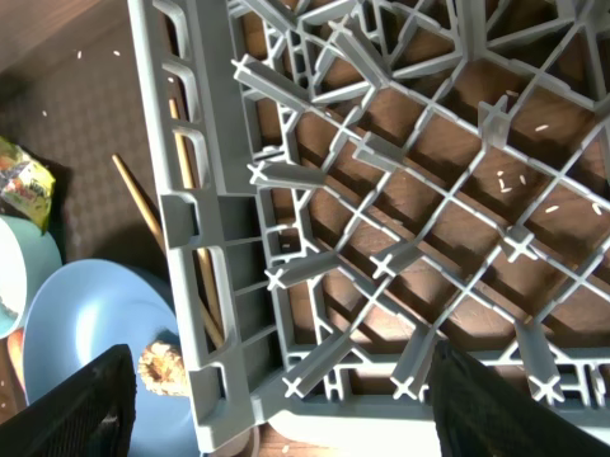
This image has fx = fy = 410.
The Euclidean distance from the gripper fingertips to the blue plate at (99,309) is 32.3 centimeters.
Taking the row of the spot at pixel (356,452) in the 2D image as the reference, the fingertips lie above it.
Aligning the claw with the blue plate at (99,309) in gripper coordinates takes 16.8 centimeters left and 14.9 centimeters down.
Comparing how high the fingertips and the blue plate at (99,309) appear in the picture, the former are lower.
